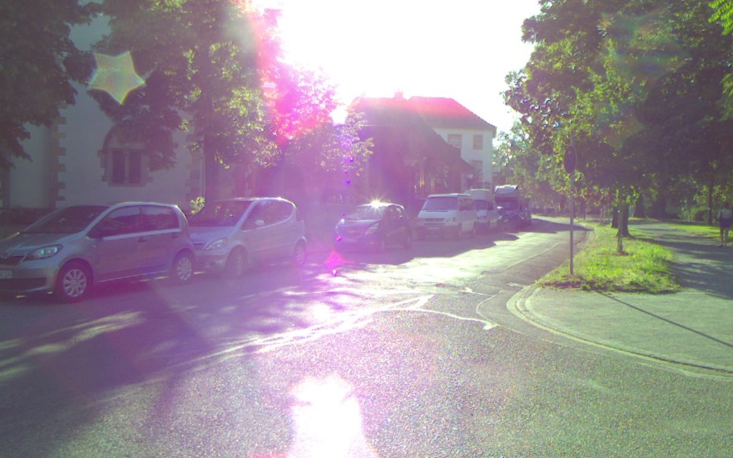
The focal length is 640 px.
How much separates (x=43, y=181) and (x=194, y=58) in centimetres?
1198

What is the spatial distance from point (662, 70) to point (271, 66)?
27229 mm

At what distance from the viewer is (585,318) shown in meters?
9.22

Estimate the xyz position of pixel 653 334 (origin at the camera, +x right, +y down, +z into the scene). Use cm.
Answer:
(358, 127, 817)

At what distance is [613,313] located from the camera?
966cm

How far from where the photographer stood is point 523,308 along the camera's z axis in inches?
403

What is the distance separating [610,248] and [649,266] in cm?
591

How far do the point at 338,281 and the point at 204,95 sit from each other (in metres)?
10.7

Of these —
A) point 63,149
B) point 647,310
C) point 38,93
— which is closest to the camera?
point 647,310

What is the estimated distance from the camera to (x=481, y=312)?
369 inches

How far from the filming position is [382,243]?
2225 cm

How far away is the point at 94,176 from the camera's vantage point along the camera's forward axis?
1049 inches

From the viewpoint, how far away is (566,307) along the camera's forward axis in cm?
1019

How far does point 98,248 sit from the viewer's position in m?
9.69

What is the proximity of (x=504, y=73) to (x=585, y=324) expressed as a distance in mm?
39008

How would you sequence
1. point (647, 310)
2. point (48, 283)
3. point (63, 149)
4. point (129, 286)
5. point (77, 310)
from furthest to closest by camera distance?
point (63, 149) → point (129, 286) → point (647, 310) → point (48, 283) → point (77, 310)

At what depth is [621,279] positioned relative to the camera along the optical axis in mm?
12452

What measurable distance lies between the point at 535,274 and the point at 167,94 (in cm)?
1208

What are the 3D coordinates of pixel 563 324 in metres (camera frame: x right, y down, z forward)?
(2.67, 1.24, 8.85)

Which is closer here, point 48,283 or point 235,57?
point 48,283

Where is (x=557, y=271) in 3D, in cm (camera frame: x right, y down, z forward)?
(398, 84, 1348)

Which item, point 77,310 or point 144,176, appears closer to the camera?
point 77,310
